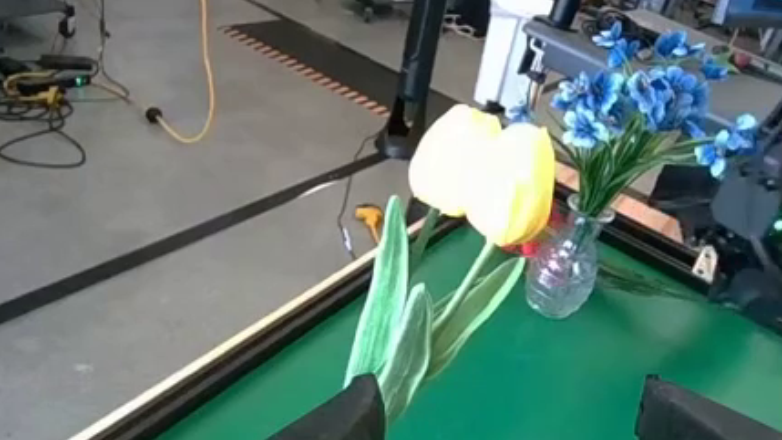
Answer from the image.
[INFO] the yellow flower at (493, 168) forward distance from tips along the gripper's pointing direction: 0.133 metres
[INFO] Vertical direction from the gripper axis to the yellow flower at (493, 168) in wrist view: up
